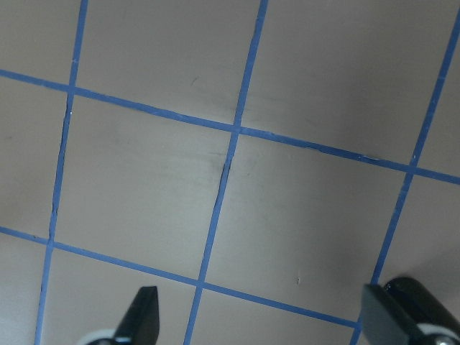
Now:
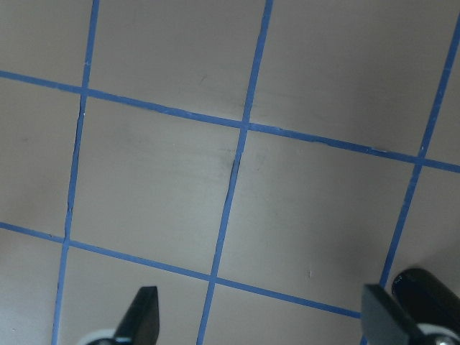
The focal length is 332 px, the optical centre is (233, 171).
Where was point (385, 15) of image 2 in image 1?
[381, 21]
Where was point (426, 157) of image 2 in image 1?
[418, 165]
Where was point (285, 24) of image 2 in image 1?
[279, 27]
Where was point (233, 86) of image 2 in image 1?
[225, 89]
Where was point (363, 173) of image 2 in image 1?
[354, 180]
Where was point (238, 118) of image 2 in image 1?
[229, 122]
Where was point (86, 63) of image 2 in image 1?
[74, 61]
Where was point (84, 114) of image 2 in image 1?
[71, 113]
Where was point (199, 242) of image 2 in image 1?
[187, 247]
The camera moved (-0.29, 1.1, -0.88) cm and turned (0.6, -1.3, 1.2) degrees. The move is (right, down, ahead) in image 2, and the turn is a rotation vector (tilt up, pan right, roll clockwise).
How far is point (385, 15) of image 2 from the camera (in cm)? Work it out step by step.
Match in image 1: (381, 21)
Lens distortion: small
With the camera's turn undone = (381, 21) rotated by (-0.6, 1.3, -1.2) degrees = (386, 20)
Parallax in y = 20 − 15 = 5 px, too small to triangulate
Estimated depth ≈ 42.3 cm
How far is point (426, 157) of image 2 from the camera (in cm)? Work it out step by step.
Match in image 1: (418, 165)
Lens distortion: small
With the camera's turn undone = (418, 165) rotated by (-0.6, 1.3, -1.2) degrees = (428, 164)
Parallax in y = 164 − 157 = 7 px, too small to triangulate
Estimated depth ≈ 44.3 cm
